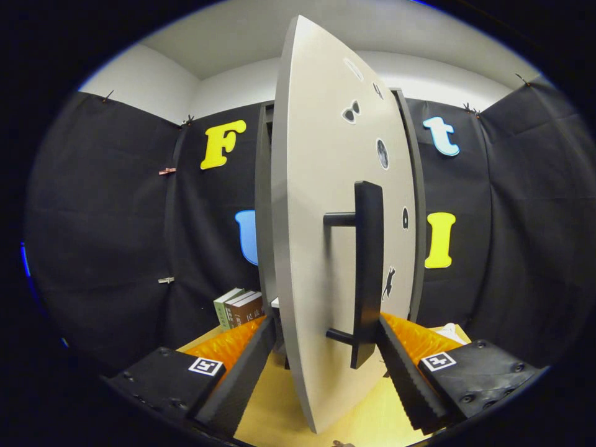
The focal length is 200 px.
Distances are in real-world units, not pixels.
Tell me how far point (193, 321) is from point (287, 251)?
4.062 feet

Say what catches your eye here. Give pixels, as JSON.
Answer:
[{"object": "black bar handle", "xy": [367, 273]}, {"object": "wooden table", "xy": [274, 397]}, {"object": "cabinet door", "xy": [316, 205]}]

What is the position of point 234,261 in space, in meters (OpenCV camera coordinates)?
(-0.302, 0.201, 0.911)

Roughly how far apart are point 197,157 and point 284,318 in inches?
44.29

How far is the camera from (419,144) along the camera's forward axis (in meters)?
0.789

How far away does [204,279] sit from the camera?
959 millimetres

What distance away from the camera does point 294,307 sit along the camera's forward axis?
0.345 ft

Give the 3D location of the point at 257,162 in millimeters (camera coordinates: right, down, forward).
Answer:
(-106, -181, 499)

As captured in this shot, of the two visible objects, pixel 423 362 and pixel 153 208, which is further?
pixel 153 208

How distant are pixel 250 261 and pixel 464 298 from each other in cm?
112.1

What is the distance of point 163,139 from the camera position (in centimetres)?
90.8

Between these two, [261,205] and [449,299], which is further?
[449,299]

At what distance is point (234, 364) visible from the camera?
75 millimetres

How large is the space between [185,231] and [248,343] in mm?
1058

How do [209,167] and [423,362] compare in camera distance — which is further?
[209,167]

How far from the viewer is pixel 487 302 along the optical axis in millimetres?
631

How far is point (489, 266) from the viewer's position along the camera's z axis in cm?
67.7

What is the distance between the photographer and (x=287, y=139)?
10.7 centimetres
